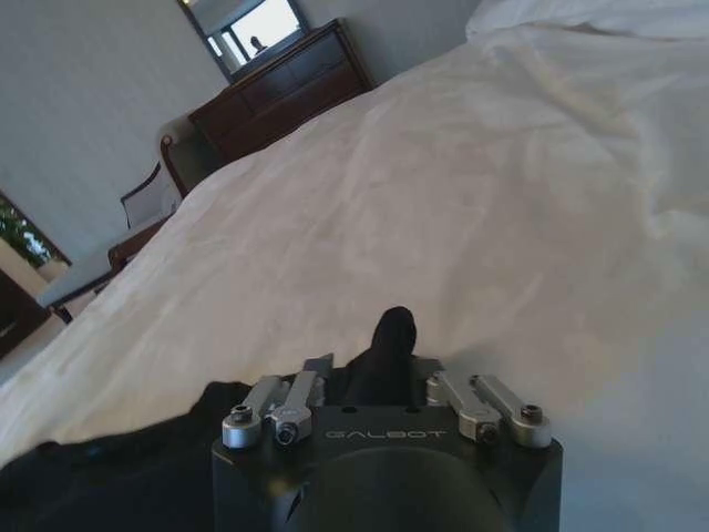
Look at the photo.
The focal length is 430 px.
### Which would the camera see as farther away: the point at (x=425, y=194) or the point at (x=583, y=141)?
The point at (x=425, y=194).

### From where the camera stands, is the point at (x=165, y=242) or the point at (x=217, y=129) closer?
The point at (x=165, y=242).

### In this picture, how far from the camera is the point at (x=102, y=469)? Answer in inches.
12.3 inches.

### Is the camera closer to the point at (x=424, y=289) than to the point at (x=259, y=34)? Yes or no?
Yes.

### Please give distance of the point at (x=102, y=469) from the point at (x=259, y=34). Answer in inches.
129.4 inches.

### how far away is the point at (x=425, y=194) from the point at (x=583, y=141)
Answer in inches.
5.9 inches.

